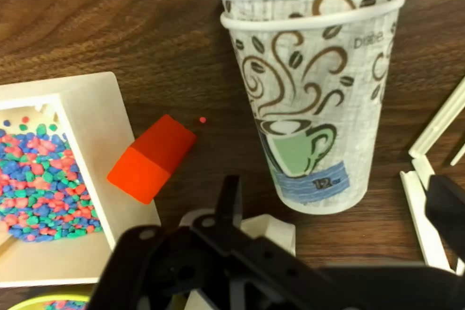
**Question:** What's the red block's width?
**Answer:** about 2.8 centimetres

**Question:** What distance separates the red block from the camera?
**Answer:** about 19.8 centimetres

**Question:** How long would a straight line from the red block at (153, 159) to the outer cup at (316, 98) be?
**Answer:** about 10.2 centimetres

**Question:** Depth reading at the outer cup?
**Answer:** about 15.7 centimetres

